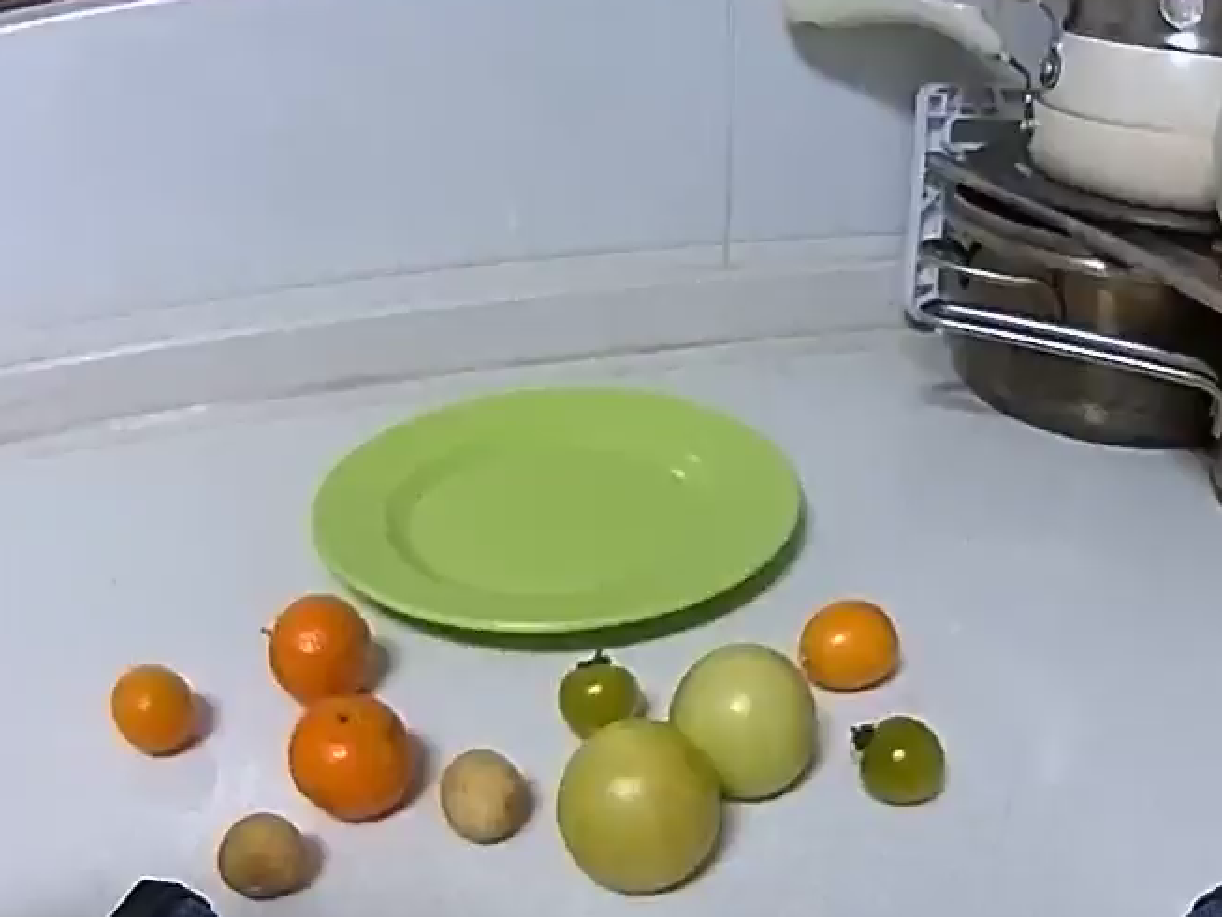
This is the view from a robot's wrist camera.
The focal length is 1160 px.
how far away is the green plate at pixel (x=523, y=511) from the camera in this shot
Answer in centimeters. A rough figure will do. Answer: Close to 54 cm.
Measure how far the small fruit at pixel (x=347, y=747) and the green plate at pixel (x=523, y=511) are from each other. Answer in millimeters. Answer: Estimated: 203 mm.
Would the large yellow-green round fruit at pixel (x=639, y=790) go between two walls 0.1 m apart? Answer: yes
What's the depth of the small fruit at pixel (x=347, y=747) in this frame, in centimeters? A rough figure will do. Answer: Approximately 36 cm.
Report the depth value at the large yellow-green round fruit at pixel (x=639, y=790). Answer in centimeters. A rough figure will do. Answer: That's 33 cm.
